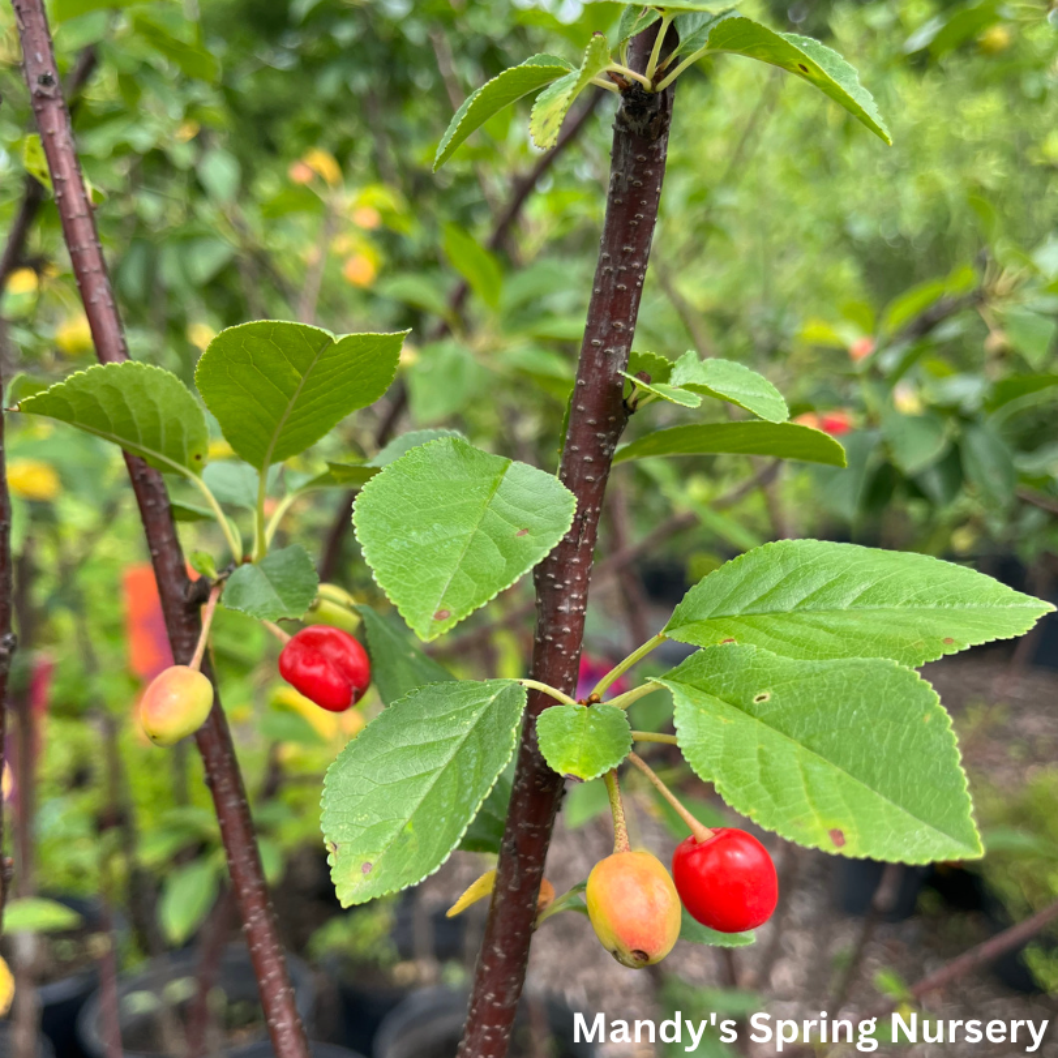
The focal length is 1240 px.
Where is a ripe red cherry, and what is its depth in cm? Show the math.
Pixel: (725, 881)
Opposite edges: (679, 844), (770, 915)
Size in the image = sqrt((770 - 679)**2 + (915 - 844)**2) = 115 px
True size ~ 1.9 cm
Distance from the camera = focal length * true size / size in the image = 1240 * 1.9 / 115 = 20.5 cm
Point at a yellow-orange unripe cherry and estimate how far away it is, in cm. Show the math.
Pixel: (634, 908)
Opposite edges: (619, 852), (649, 966)
Size in the image = sqrt((649 - 619)**2 + (966 - 852)**2) = 118 px
True size ~ 1.9 cm
Distance from the camera = focal length * true size / size in the image = 1240 * 1.9 / 118 = 20.0 cm
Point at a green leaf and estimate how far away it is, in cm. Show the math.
Pixel: (849, 603)
Opposite edges: (680, 603), (1050, 608)
Size in the image = sqrt((1050 - 680)**2 + (608 - 603)**2) = 370 px
True size ~ 5.9 cm
Distance from the camera = focal length * true size / size in the image = 1240 * 5.9 / 370 = 19.8 cm
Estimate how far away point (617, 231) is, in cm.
20.1
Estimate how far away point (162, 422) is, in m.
0.230
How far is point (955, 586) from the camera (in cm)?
19.7
